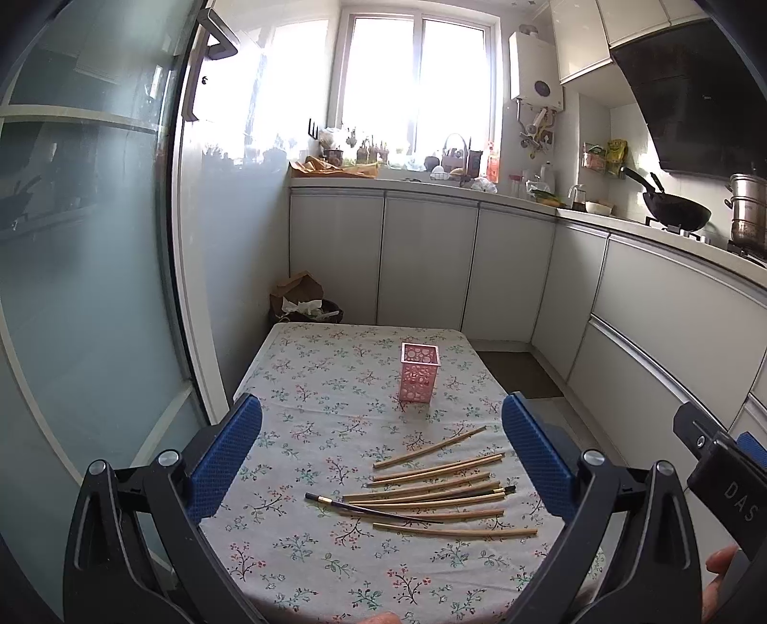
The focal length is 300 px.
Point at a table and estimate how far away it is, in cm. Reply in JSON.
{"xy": [297, 552], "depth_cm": 27.3}
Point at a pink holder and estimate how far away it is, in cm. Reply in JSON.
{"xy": [420, 372], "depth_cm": 57.1}
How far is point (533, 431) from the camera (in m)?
0.08
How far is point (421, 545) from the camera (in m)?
0.30
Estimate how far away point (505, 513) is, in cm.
34.0
